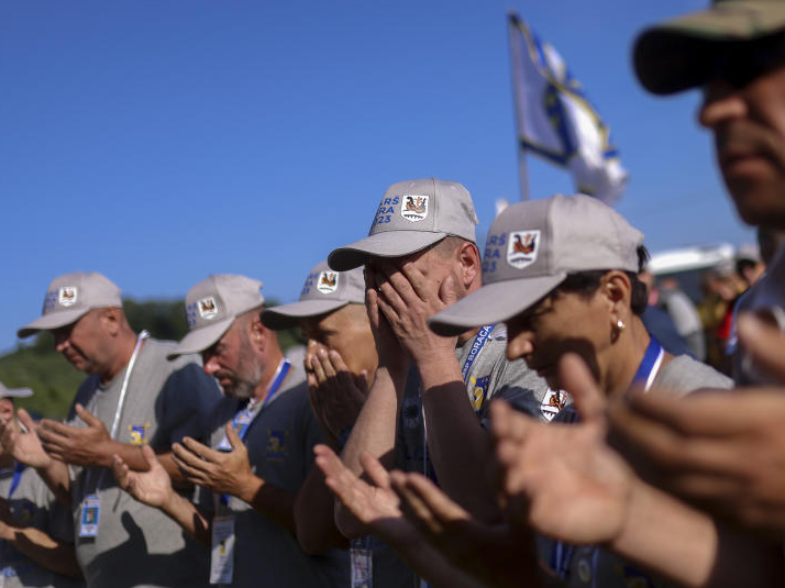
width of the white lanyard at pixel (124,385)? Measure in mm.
16 millimetres
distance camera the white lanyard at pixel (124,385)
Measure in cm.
281.0 centimetres
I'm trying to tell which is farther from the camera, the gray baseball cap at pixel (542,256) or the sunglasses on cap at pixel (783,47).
the gray baseball cap
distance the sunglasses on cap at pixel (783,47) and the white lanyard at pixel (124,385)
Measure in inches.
86.3 inches
